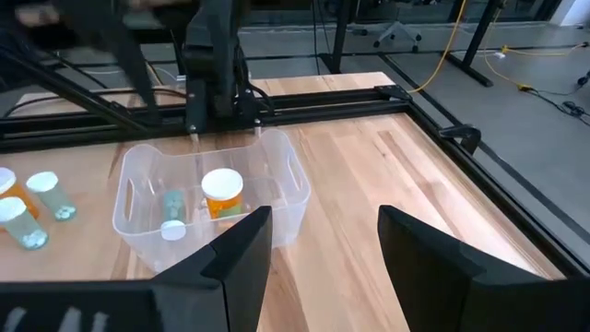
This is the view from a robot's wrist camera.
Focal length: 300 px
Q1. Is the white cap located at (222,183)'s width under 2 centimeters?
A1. no

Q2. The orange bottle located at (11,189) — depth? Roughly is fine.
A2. 31 centimeters

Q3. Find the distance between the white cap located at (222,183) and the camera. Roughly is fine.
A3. 33 centimeters

